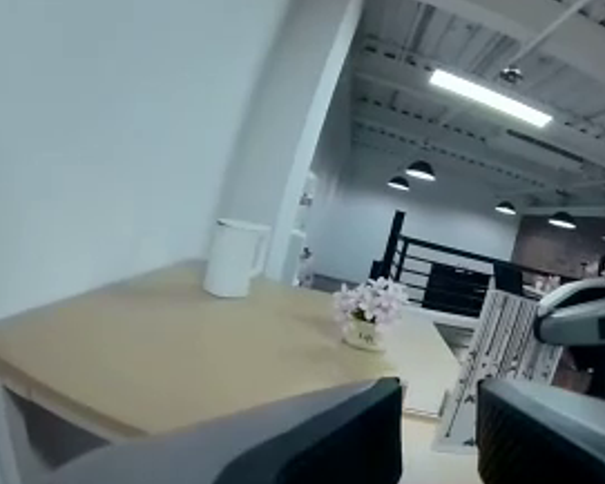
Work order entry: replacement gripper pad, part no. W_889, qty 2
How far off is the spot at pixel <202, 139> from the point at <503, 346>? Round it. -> 4 feet.
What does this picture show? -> A wrist or gripper camera view of a light wood tabletop with a white mug-like container and a small pot of pale pink flowers, with dark gripper fingers at the bottom.
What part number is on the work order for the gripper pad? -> The part number is W_889.
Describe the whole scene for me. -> The view is tilted and looks across a light wood surface next to a pale wall, with a white handled container and a small potted flower on it. Dark gripper fingers come in at the bottom, and a white panel with dark markings stands on the right. Behind that is an open room with black railings, hanging dome lamps and a white ceiling with exposed beams.
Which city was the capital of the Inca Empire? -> Cusco was the capital of the Inca Empire.
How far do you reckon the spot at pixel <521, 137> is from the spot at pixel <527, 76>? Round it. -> 3 feet.
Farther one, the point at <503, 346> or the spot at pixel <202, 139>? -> The spot at pixel <202, 139>.
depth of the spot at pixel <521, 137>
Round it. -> 11 feet.
